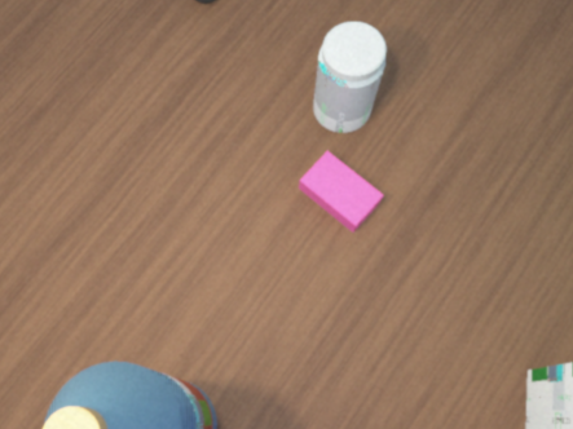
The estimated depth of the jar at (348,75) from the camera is 578 millimetres.
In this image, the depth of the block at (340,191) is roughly 642 millimetres.
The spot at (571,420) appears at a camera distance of 509 millimetres.
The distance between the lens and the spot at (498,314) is 630 millimetres.
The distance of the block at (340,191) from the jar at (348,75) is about 127 millimetres.
